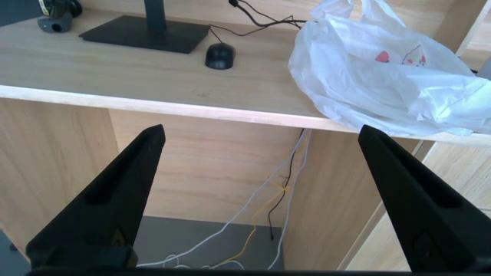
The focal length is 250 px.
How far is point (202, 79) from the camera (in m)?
0.39
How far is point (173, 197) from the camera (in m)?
1.13
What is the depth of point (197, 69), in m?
0.41
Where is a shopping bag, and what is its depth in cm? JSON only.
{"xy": [383, 69], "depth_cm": 24.9}
